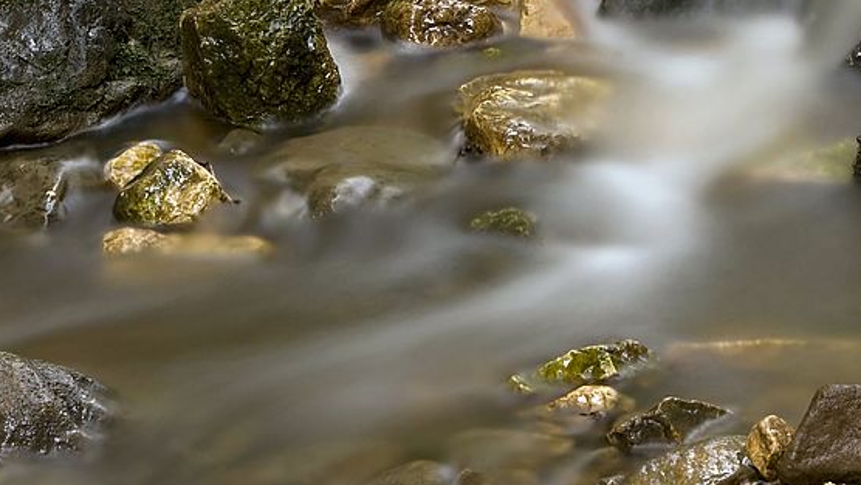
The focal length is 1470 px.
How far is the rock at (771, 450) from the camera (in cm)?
365.8
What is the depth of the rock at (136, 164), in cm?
632.4
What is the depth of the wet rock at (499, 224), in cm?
564.5
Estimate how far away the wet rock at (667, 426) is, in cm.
406.2
